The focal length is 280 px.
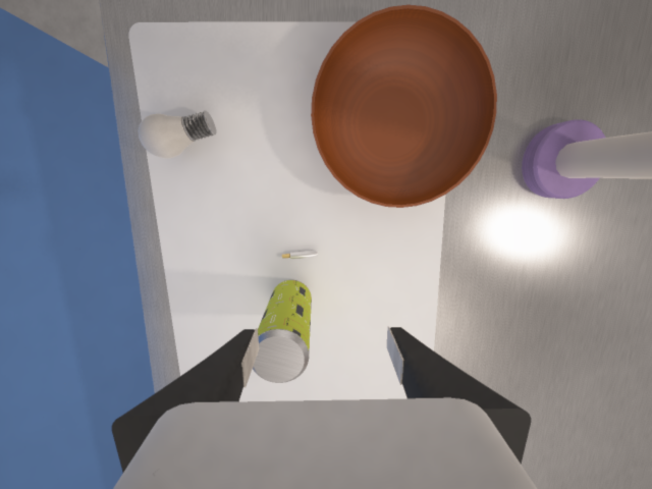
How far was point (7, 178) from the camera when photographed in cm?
47.4

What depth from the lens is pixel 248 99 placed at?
0.316 meters

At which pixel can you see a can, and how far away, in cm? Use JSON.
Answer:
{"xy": [284, 333], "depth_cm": 23.6}

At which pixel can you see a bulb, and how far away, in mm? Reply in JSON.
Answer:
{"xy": [173, 132], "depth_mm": 285}

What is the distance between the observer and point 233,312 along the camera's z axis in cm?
37.2

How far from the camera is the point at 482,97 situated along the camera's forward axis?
0.947ft

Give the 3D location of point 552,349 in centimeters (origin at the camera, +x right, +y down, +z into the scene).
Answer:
(33.1, 15.4, 40.2)

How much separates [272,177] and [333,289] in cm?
16.4

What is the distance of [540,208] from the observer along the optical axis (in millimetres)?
356

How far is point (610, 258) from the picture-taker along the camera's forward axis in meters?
0.374

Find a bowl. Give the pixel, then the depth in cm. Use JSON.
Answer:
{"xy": [403, 106], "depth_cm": 31.9}

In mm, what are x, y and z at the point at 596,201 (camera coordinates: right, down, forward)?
(350, -56, 356)

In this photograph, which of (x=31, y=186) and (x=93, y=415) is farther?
(x=93, y=415)

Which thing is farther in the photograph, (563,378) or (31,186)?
(31,186)

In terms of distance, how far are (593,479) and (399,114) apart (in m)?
0.664

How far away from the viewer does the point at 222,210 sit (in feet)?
1.121

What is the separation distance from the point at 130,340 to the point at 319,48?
0.887 meters

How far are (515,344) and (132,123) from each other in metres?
0.579

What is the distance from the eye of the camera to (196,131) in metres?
0.294

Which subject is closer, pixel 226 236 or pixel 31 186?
pixel 226 236

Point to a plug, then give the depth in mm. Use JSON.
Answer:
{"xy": [301, 255], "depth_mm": 348}
